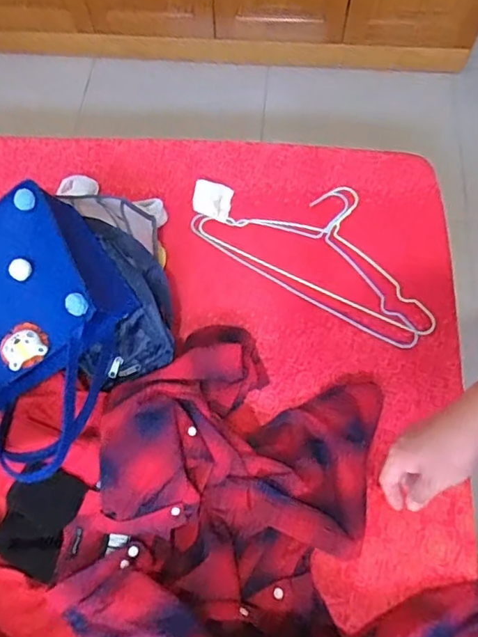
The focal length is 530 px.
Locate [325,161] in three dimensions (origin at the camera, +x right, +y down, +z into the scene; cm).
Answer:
(16.7, -30.4, 102.8)

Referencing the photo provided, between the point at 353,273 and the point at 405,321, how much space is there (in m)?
0.119

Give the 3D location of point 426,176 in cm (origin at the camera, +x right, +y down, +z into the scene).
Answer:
(35.8, -27.3, 102.7)

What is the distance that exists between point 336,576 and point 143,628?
11.31 inches

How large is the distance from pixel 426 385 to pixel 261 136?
4.498 feet

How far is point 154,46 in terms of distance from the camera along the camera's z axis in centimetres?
184.6

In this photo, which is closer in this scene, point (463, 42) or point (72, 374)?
point (72, 374)

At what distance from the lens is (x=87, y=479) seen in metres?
0.705

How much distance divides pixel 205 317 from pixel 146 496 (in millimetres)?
330

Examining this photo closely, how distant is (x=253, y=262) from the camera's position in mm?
954

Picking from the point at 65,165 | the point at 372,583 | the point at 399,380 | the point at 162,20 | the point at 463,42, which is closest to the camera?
the point at 372,583

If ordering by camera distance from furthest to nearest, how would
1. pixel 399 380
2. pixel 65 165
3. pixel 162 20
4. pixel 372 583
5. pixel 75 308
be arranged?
pixel 162 20, pixel 65 165, pixel 399 380, pixel 372 583, pixel 75 308

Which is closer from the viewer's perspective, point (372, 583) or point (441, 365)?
point (372, 583)

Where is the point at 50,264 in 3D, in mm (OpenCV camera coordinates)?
(-249, -72, 694)

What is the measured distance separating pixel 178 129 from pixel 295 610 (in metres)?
1.612

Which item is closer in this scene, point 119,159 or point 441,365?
point 441,365

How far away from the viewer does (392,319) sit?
90.6cm

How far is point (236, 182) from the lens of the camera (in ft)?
3.350

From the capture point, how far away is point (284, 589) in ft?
2.292

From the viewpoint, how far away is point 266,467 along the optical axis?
0.747 metres

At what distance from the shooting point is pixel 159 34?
1797 mm

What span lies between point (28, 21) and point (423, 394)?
1.771 metres

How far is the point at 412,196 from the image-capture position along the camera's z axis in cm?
100.3
